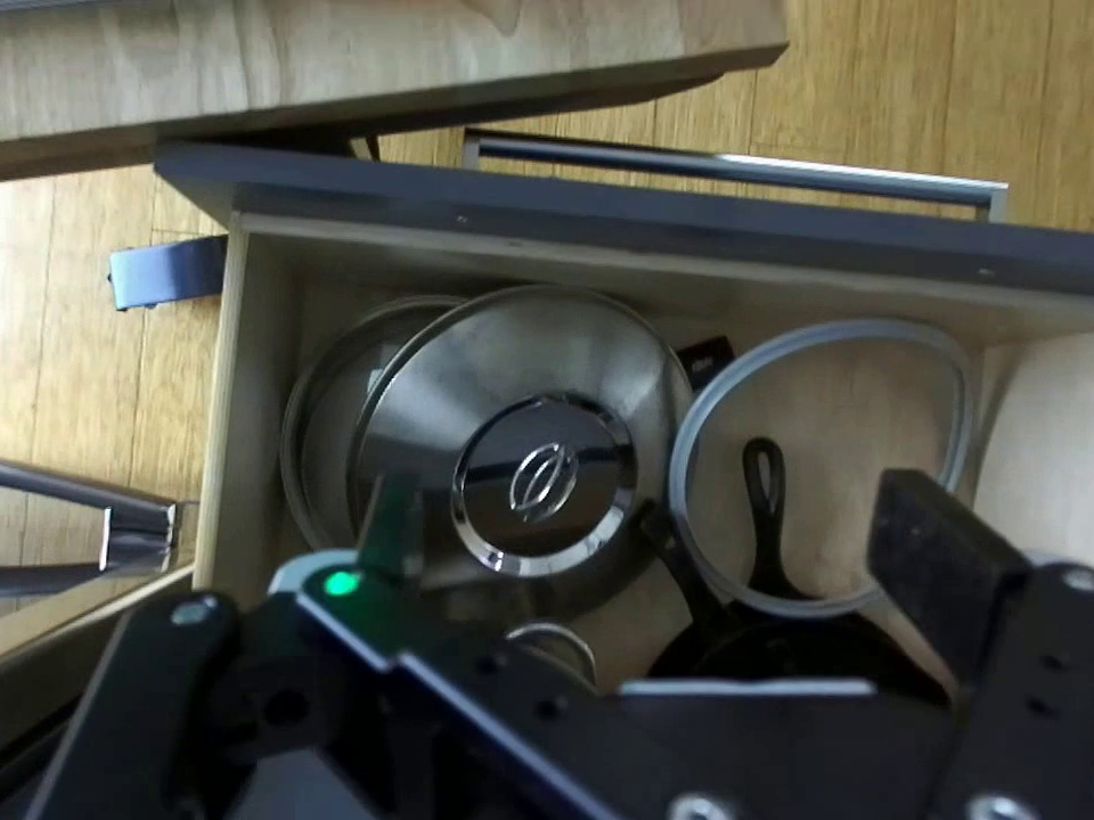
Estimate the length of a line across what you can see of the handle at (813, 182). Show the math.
Physical span ≈ 32.6 cm
Endpoints: (464, 147), (1007, 202)
Span in pixels = sqrt((1007 - 464)^2 + (202 - 147)^2) = 546 px
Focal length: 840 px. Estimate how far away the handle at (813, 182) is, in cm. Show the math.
Distance = focal length * physical span / span in pixels = 840 * 32.6 / 546 = 50.2 cm
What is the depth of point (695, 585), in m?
0.677
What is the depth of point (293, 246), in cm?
55.8
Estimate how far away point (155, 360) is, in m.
1.176
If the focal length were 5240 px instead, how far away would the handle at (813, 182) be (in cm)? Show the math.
Distance = focal length * physical span / span in pixels = 5240 * 32.6 / 546 = 312.9 cm
